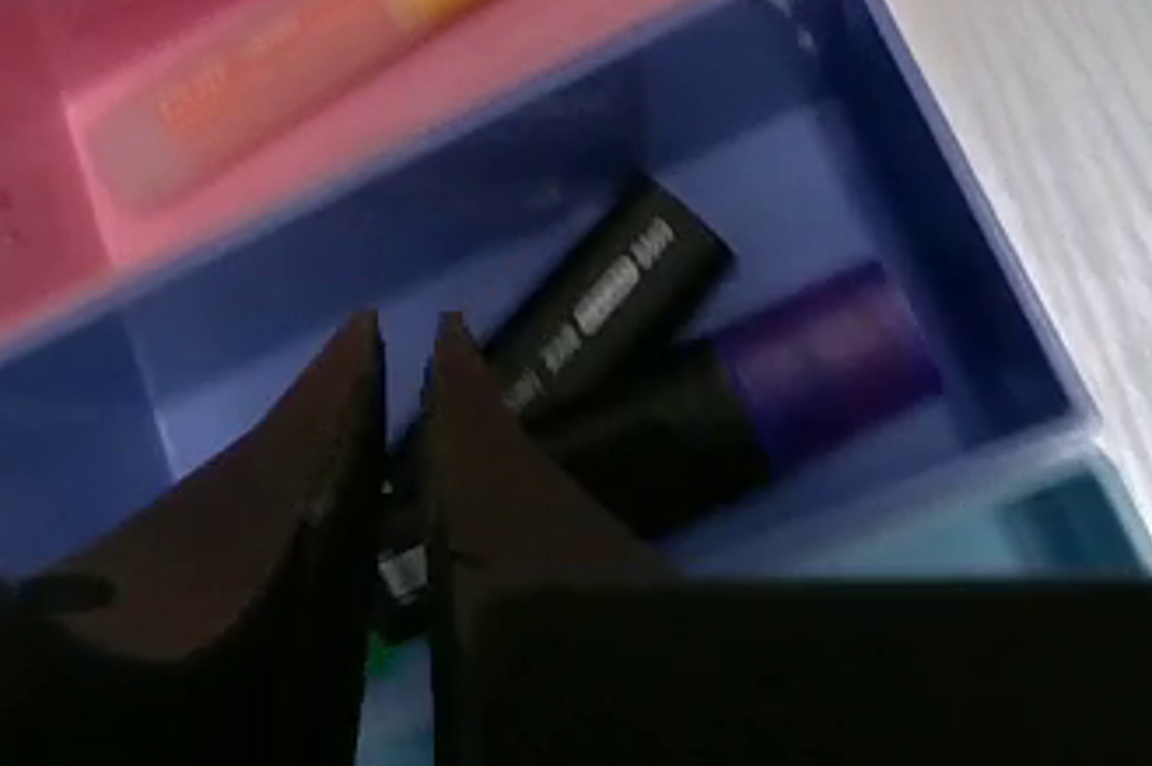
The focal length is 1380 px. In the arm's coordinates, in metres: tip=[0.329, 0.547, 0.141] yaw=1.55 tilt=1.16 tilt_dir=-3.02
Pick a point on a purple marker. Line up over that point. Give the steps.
Purple marker: at (779, 389)
Spot straight below the gripper: (587, 415)
Offset right in the image ≈ 0.032 m
Offset up in the image ≈ 0.004 m
Image right, in the arm's axes = (cos(yaw), sin(yaw)) = (cos(1.55), sin(1.55)) = (0.021, 1.000)
Image up, in the arm's axes = (-sin(yaw), cos(yaw)) = (-1.000, 0.021)
Move = offset right × image right + offset up × image up = 0.032 × (0.021, 1.000) + 0.004 × (-1.000, 0.021) = (-0.003, 0.032) m
Target = tip + move = (0.329, 0.547) + (-0.003, 0.032) = (0.326, 0.579) m
Length of the move = √((-0.003)² + 0.032²) = 0.032 m
Lined up before the move (within 0.02 m)? 0.032 ≥ 0.02, so no
